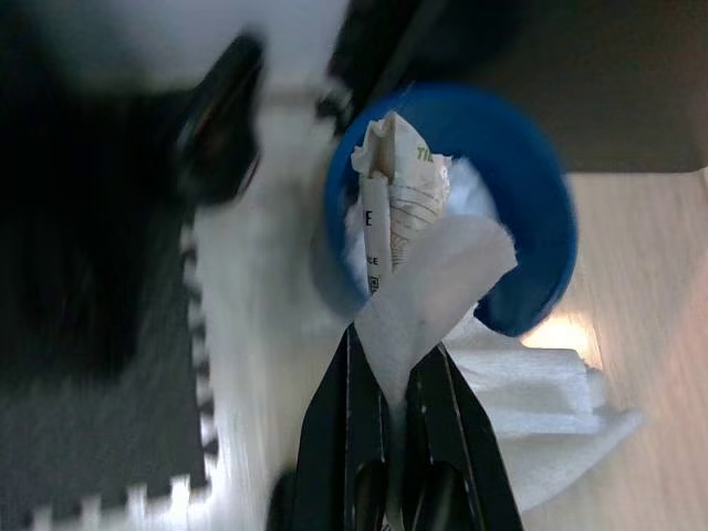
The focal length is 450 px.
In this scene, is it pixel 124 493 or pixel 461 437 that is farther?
pixel 124 493

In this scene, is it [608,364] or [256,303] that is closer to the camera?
[256,303]

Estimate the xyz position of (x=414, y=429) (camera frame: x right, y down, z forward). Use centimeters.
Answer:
(0.9, 2.6, 7.2)

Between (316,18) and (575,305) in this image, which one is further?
(575,305)

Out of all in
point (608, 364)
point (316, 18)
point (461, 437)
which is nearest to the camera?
point (461, 437)

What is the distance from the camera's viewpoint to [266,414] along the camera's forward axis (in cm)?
62.9

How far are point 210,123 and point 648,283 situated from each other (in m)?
0.812

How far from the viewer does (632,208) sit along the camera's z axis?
0.881 meters

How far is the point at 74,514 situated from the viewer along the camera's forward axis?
1.874 feet

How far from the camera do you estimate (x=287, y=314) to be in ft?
2.177

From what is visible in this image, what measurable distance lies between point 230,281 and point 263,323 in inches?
3.07

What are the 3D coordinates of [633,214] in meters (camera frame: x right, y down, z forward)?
(0.534, -0.097, 0.878)

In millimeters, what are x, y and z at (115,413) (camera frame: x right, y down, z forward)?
(-324, 199, 599)

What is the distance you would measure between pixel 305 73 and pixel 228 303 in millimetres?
349

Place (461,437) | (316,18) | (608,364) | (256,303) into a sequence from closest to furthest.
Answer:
(461,437) < (316,18) < (256,303) < (608,364)

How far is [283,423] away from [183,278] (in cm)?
24.8

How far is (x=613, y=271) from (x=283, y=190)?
0.614 meters

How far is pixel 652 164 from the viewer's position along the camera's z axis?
0.859m

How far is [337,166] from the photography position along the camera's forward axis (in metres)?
0.445

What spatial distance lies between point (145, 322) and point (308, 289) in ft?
0.748

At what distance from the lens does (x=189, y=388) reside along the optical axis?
2.034 ft

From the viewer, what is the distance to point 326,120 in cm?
72.3

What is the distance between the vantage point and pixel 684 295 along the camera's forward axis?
860mm
